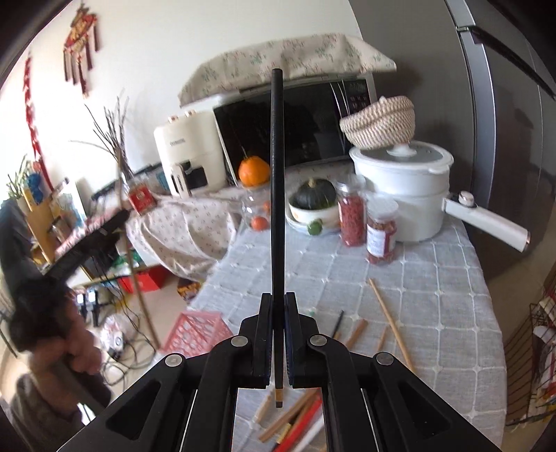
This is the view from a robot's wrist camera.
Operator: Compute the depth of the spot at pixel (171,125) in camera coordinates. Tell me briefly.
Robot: Roughly 21.3 inches.
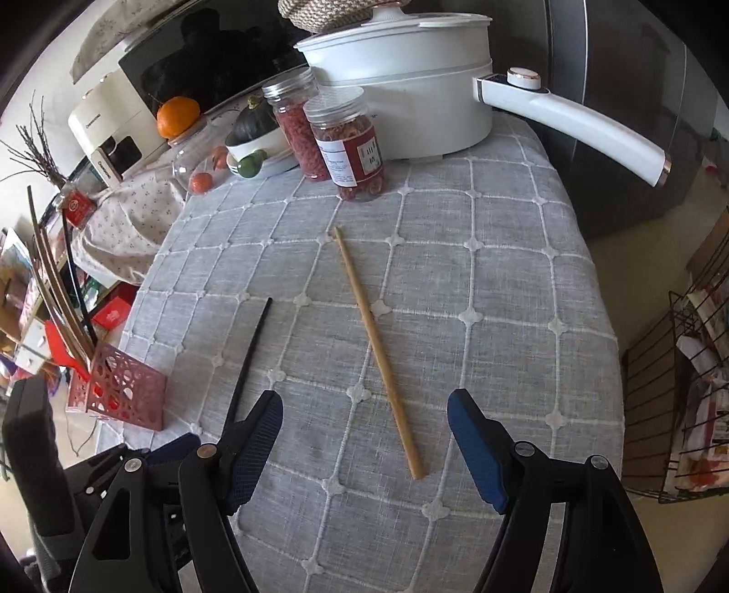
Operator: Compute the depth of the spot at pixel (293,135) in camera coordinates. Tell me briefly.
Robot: Roughly 10.3 inches.
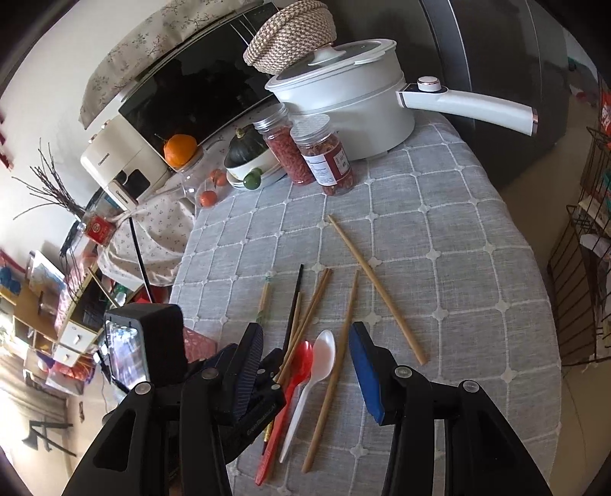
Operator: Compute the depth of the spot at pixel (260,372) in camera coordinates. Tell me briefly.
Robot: Roughly 7.1 inches.
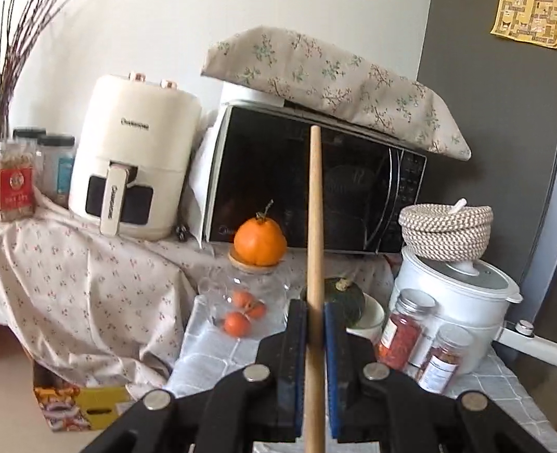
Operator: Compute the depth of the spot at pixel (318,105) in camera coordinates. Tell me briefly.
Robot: Roughly 20.3 inches.
